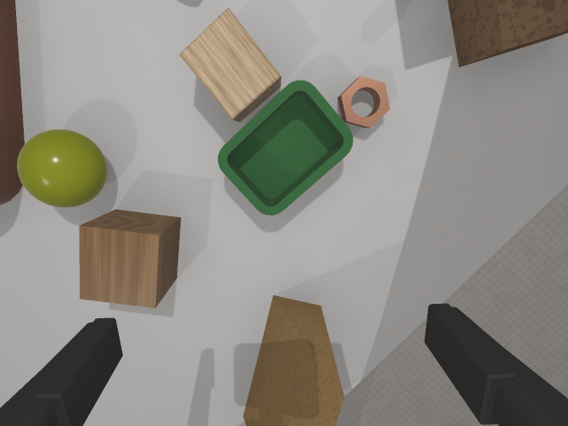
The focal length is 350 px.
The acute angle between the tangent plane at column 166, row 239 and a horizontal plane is 90 deg.
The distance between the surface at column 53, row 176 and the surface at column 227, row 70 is 0.134 meters.
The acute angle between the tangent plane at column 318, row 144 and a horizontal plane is 0 deg.
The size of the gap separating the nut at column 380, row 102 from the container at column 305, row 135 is 0.005 meters.
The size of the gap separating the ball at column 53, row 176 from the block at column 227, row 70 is 0.091 meters.
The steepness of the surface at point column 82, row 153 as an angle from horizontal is 63 deg.
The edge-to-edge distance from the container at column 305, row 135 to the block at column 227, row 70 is 0.006 meters.
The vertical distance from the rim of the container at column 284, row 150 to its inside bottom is 0.032 meters.
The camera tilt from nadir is 12 deg.
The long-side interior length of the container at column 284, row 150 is 0.072 meters.
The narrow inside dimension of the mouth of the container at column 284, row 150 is 0.049 meters.
